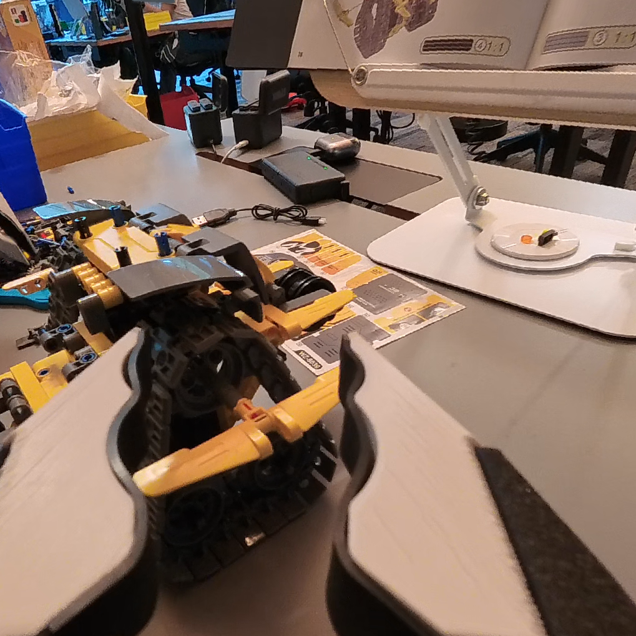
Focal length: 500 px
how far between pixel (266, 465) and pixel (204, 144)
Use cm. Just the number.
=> 70.3
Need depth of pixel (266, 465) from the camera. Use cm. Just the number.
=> 22.3
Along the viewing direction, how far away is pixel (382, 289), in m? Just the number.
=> 0.409
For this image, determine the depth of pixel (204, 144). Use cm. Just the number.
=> 82.0
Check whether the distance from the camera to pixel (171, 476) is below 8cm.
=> no
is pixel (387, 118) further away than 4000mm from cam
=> no
